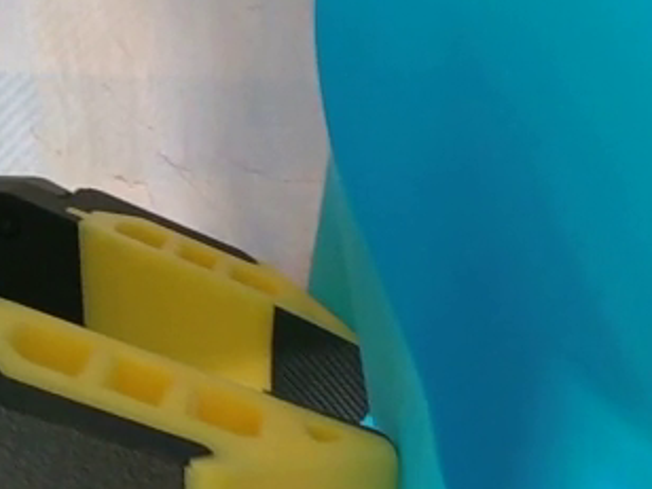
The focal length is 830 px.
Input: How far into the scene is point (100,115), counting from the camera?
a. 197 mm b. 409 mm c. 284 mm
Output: c. 284 mm
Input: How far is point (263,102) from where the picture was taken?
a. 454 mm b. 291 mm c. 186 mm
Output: c. 186 mm
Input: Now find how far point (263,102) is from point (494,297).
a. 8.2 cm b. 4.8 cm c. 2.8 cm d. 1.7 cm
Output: a. 8.2 cm
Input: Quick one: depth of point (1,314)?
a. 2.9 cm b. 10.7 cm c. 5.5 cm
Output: b. 10.7 cm
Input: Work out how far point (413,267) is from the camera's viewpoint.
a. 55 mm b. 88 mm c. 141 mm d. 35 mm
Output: c. 141 mm
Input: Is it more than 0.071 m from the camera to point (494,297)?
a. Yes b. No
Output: a. Yes
